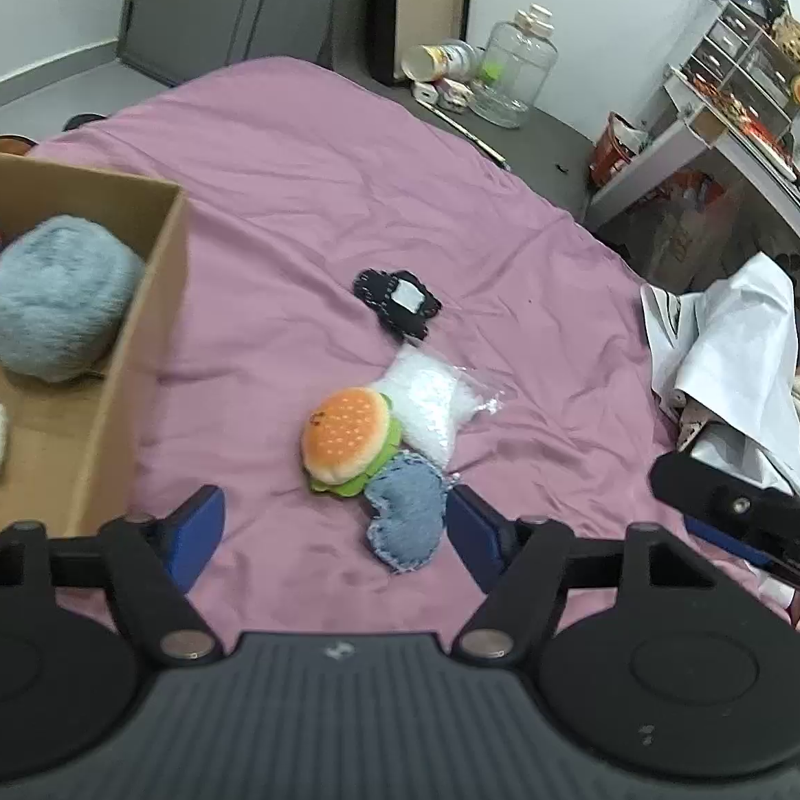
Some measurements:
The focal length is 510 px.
A gripper closing on the burger plush needs an opening of about 6.2 centimeters.
Depth-wise, of the burger plush and the fluffy grey-blue plush ball at [58, 294], the nearer is the fluffy grey-blue plush ball.
For the cardboard box at [42, 474] versus the pink bedsheet, the deeper object is the pink bedsheet.
